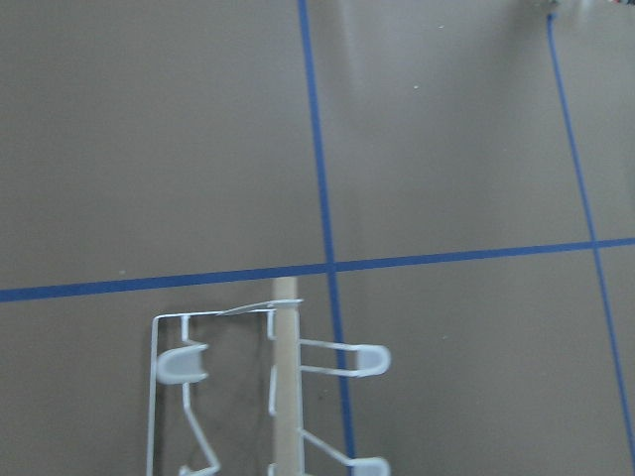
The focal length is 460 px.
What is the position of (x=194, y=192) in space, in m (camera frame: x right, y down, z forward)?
(-0.119, -0.046, 0.446)

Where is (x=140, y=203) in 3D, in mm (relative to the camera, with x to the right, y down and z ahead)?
(-164, -34, 426)

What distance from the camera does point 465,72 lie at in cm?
60.4

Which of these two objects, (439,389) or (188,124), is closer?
(188,124)

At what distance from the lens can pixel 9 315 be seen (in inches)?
14.65

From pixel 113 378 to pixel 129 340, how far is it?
1.30 inches

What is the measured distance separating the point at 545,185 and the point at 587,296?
15.7cm

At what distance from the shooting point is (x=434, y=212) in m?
0.545

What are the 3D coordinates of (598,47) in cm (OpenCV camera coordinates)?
(44.0, -30.2, 71.6)

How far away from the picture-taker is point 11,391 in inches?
14.30

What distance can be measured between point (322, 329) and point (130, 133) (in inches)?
10.49

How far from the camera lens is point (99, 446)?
14.89 inches

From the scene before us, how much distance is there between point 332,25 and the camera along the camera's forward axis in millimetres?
541

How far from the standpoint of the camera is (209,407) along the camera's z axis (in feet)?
1.358

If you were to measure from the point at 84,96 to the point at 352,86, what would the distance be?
28.3 cm

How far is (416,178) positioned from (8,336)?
0.433 metres

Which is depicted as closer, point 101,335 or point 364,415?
point 101,335

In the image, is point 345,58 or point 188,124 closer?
point 188,124

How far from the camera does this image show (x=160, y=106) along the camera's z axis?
1.475ft

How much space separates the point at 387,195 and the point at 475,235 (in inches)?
4.99

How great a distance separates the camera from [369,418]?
0.467 m

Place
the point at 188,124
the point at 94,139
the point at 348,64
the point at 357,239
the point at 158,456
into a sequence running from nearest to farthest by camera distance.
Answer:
1. the point at 158,456
2. the point at 94,139
3. the point at 188,124
4. the point at 357,239
5. the point at 348,64

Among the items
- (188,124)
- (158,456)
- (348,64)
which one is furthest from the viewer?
(348,64)
